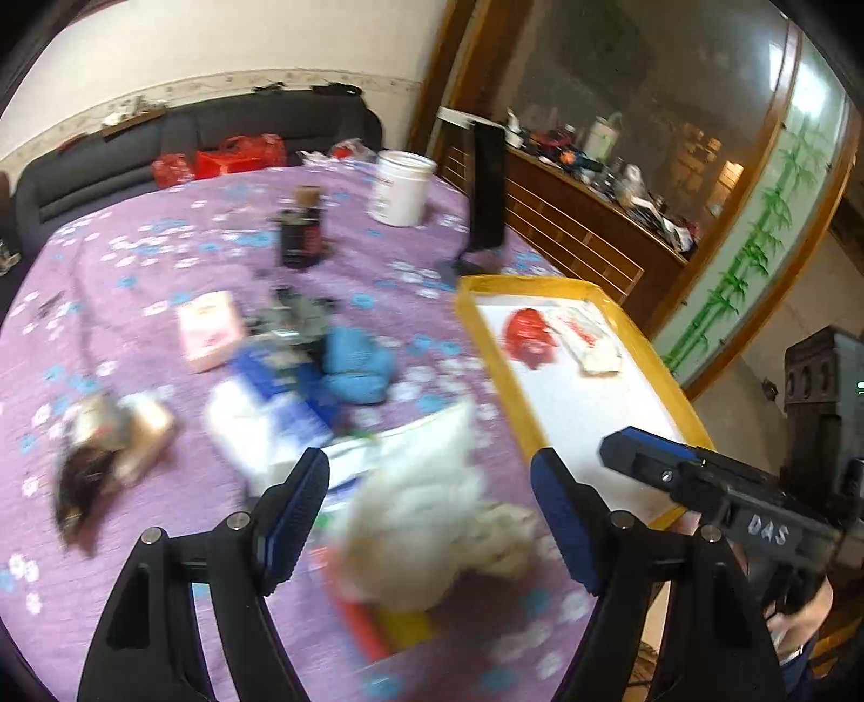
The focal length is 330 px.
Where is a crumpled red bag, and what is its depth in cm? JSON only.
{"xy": [527, 332], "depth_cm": 33.6}
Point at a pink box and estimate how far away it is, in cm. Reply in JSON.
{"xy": [208, 330], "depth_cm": 23.9}
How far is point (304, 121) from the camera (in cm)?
112.3
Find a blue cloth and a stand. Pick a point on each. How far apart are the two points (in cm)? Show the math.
Blue cloth: at (354, 368), depth: about 24.7 cm
Stand: at (486, 195), depth: about 35.3 cm
Offset in the image plane: about 23.7 cm
Depth offset = 35.3 - 24.7 = 10.6 cm
Total distance = sqrt(offset in the image plane^2 + depth offset^2) = sqrt(23.7^2 + 10.6^2) = 26.0 cm
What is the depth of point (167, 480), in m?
0.172
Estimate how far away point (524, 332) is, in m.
0.336
